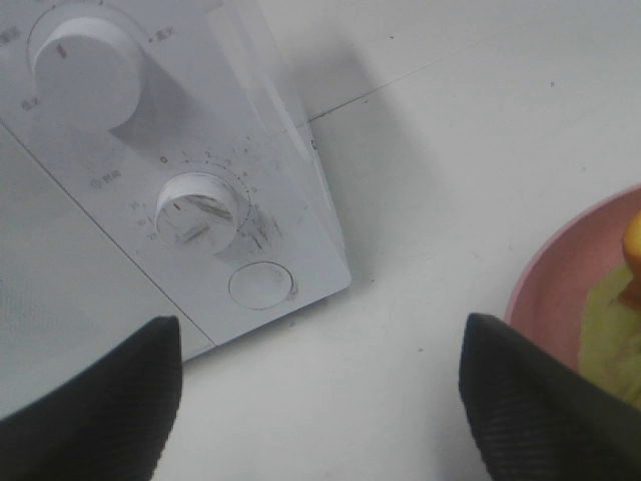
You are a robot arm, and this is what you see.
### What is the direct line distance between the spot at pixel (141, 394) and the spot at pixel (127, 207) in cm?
15.6

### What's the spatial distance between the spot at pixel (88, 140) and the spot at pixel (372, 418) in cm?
18.2

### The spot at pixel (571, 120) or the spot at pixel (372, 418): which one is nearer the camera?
spot at pixel (372, 418)

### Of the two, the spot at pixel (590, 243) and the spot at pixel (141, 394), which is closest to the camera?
spot at pixel (141, 394)

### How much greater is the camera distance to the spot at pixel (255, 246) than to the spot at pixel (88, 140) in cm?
4.7

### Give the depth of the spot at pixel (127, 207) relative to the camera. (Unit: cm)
23.5

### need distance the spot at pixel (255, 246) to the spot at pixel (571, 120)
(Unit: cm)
23.5

